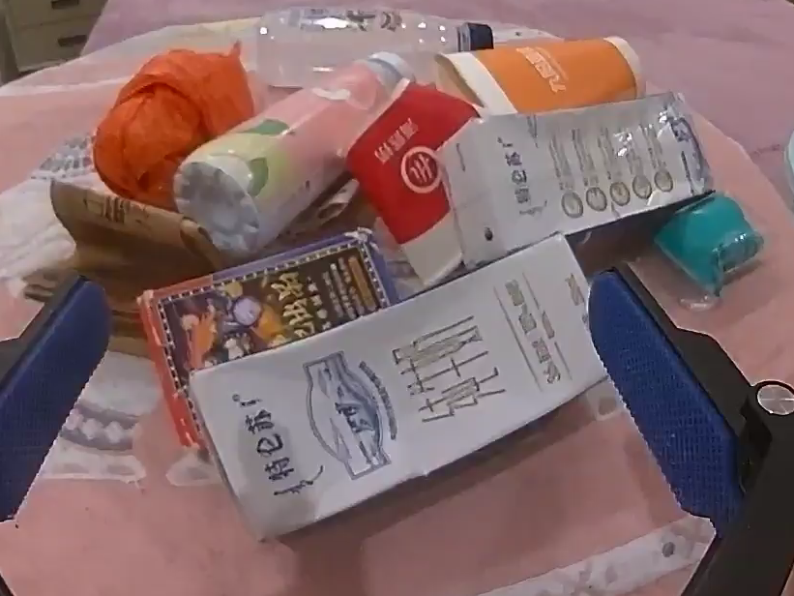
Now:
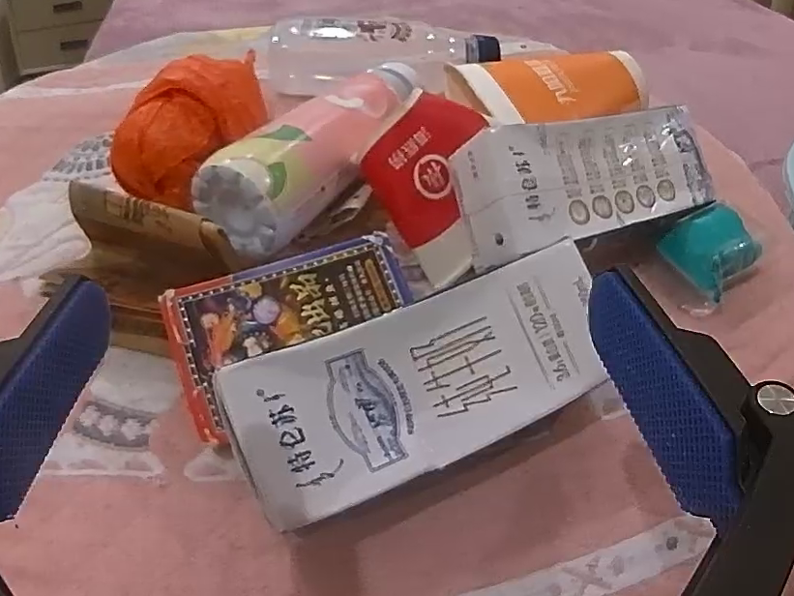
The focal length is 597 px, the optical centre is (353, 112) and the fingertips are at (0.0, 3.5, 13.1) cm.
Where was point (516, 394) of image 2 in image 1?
[505, 397]
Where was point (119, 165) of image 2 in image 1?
[102, 163]
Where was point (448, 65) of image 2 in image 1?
[439, 54]
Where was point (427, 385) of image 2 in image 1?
[411, 388]
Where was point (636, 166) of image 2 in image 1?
[632, 156]
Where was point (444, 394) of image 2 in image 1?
[429, 397]
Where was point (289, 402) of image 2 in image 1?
[266, 408]
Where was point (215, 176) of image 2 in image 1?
[196, 173]
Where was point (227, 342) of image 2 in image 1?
[208, 343]
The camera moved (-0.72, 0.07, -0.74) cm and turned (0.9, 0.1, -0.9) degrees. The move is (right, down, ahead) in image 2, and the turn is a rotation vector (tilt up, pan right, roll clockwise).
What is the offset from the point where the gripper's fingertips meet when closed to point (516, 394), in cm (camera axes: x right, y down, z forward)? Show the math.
Same point in image 1: (505, 397)
Lens distortion: too large to triangulate
Depth by eye ≈ 17.2 cm
Right of the camera ≈ 5.2 cm
Down from the camera ≈ 9.1 cm
From the fingertips = (right, down, depth) - fingertips = (5.2, 9.1, 17.2) - (0.0, 3.5, 13.1) = (5.2, 5.6, 4.1) cm
Between the fingers? no
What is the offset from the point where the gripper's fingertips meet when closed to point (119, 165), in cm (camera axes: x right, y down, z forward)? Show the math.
Same point in image 1: (102, 163)
Lens distortion: too large to triangulate
Depth by eye ≈ 27.4 cm
Right of the camera ≈ -11.4 cm
Down from the camera ≈ 2.6 cm
From the fingertips = (right, down, depth) - fingertips = (-11.4, 2.6, 27.4) - (0.0, 3.5, 13.1) = (-11.4, -0.9, 14.3) cm
Between the fingers? no
